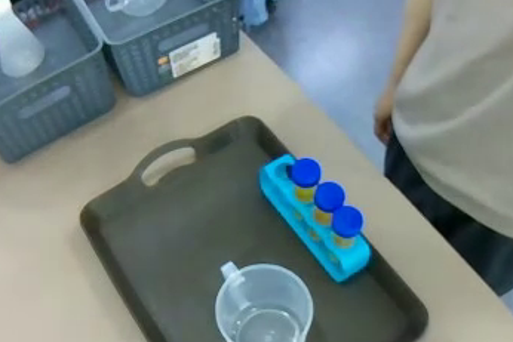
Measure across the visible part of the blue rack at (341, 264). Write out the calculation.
Actual size ~ 17.3 cm
Edges: (270, 163), (358, 271)
Size in pixels = sqrt((358 - 270)**2 + (271 - 163)**2) = 139 px
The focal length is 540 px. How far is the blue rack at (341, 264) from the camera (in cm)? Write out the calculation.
Distance = focal length * actual size / size in pixels = 540 * 17.3 / 139 = 67.2 cm
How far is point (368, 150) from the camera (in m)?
1.895
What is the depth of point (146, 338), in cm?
58.8
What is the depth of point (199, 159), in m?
0.744
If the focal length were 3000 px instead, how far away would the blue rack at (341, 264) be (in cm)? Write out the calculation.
Distance = focal length * actual size / size in pixels = 3000 * 17.3 / 139 = 373.4 cm
